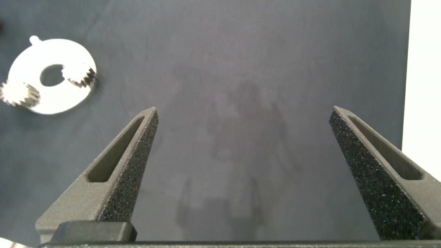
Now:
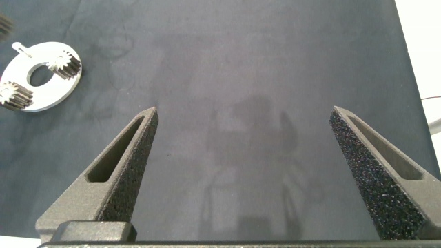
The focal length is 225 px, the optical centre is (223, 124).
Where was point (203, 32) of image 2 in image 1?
[222, 74]
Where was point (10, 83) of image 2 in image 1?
[24, 83]
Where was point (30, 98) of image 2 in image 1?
[37, 98]
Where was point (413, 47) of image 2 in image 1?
[406, 143]
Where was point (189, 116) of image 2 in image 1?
[191, 158]
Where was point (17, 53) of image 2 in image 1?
[30, 44]
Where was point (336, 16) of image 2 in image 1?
[349, 92]
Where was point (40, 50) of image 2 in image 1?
[57, 48]
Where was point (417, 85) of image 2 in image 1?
hidden
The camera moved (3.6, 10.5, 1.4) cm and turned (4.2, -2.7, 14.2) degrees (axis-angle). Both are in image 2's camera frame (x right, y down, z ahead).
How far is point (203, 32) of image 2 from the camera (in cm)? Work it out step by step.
Same point in image 1: (222, 74)
Lens distortion: small
With the camera's turn undone = (222, 74) rotated by (-4.2, 2.7, -14.2) degrees = (222, 91)
Disparity in y = 91 - 32 = 59 px
Pixels from centre = 91 - 124 = -33 px
Depth = (focal length * move down - pixels from centre * move ahead) / disparity = (225 * 10.5 - (-33) * 1.4) / 59 = (2362.5 - (-46.2)) / 59 = 2408.7 / 59 = 40.8 cm
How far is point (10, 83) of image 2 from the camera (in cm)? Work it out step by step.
Same point in image 1: (24, 83)
Lens distortion: small
With the camera's turn undone = (24, 83) rotated by (-4.2, 2.7, -14.2) degrees = (41, 147)
Disparity in y = 147 - 83 = 64 px
Pixels from centre = 147 - 124 = 23 px
Depth = (focal length * move down - pixels from centre * move ahead) / disparity = (225 * 10.5 - 23 * 1.4) / 64 = (2362.5 - 32.2) / 64 = 2330.3 / 64 = 36.4 cm
